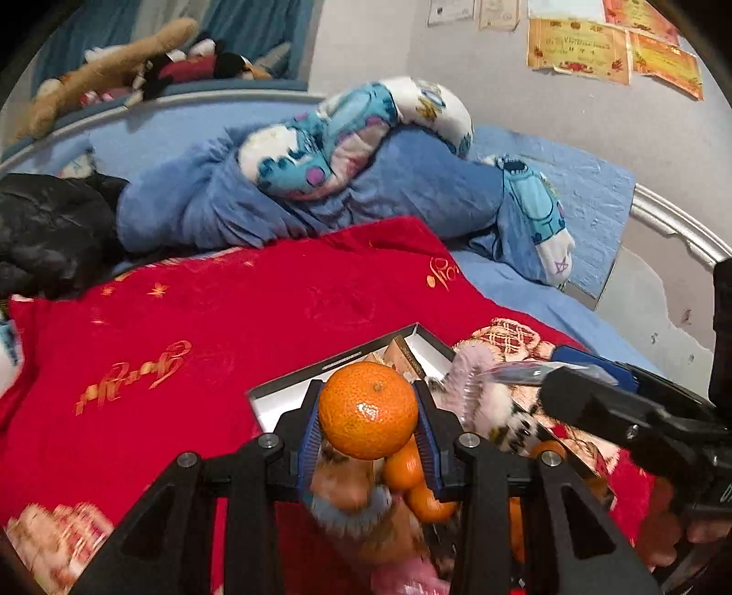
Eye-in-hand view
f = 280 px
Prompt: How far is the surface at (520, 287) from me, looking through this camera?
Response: roughly 534 mm

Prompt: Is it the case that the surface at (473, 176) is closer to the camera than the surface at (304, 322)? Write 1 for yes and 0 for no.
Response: 0

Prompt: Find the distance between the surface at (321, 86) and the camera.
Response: roughly 856 mm

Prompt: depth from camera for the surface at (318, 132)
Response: roughly 553 mm

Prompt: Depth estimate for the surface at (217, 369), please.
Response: roughly 287 mm

